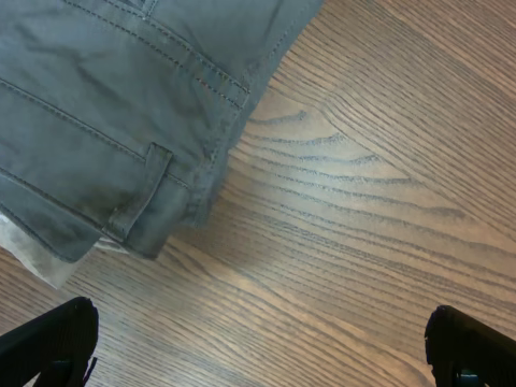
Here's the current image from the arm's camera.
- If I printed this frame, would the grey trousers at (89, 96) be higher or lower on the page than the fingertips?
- Higher
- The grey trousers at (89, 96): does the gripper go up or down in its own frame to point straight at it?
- Up
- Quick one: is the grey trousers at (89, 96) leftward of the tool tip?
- Yes
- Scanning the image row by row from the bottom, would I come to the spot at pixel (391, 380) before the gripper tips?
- Yes
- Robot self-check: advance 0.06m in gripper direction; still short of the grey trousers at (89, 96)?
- Yes
